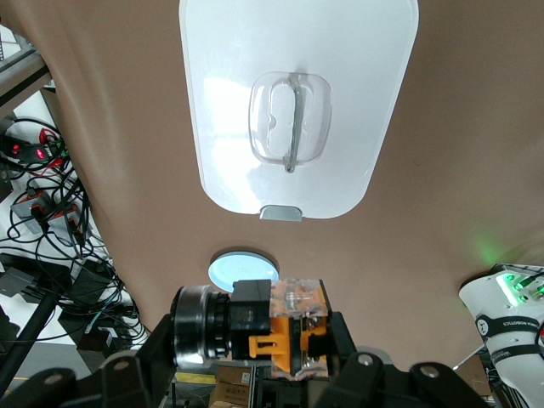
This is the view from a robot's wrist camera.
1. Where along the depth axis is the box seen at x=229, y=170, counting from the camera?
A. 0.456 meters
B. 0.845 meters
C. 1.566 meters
A.
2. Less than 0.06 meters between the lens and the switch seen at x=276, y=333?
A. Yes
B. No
B.
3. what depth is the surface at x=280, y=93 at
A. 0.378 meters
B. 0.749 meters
A.
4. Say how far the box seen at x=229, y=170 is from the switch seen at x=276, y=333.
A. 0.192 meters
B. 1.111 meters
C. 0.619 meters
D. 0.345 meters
D.
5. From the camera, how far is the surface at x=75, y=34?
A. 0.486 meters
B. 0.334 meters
A.
